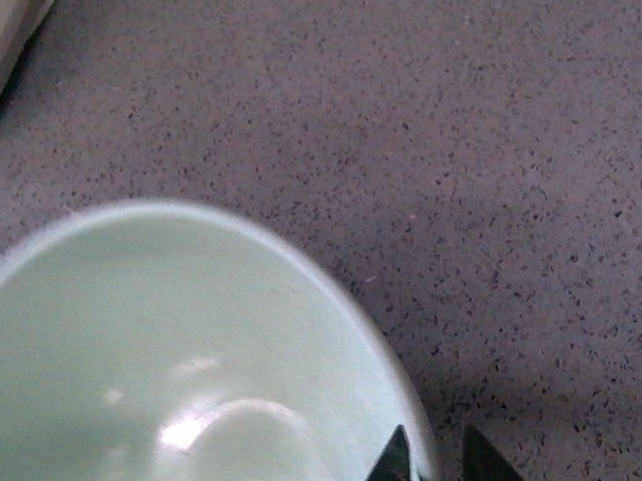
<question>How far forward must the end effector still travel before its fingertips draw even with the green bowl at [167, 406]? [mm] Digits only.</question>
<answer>51</answer>
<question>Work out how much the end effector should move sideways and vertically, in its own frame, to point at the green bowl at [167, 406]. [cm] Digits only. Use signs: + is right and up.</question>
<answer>(-6.9, -3.5)</answer>
